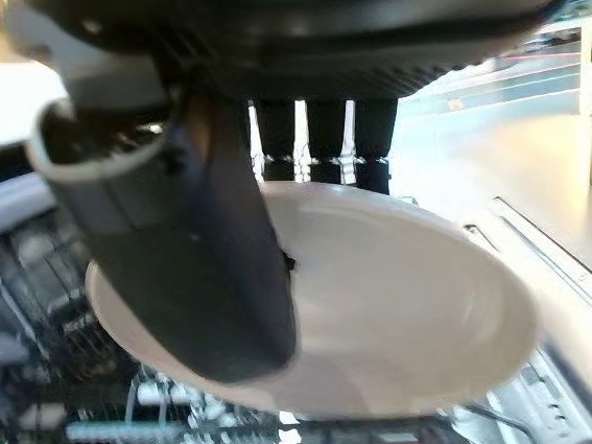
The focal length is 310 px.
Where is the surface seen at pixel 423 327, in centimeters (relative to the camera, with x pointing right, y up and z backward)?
(6.4, -5.3, -15.8)

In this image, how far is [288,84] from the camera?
0.06 metres

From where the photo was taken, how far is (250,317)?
0.252ft

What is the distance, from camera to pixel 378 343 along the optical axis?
0.17 m

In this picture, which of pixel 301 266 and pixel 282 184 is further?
pixel 301 266

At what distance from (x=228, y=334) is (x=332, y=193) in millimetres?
48

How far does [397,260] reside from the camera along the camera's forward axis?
0.12m

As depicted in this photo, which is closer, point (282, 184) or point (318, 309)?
point (282, 184)

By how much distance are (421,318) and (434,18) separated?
13.9cm

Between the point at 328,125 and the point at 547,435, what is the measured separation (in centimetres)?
29.2

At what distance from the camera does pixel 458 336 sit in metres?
0.15

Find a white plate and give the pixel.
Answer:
(386,296)

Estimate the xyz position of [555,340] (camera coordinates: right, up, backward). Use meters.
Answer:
(0.233, -0.106, -0.279)

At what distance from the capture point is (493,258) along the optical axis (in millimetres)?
111

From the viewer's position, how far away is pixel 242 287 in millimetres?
71

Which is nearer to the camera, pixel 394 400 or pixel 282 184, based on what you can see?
pixel 282 184

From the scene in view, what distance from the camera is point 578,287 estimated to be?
300 mm

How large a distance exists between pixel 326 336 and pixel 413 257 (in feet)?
0.25
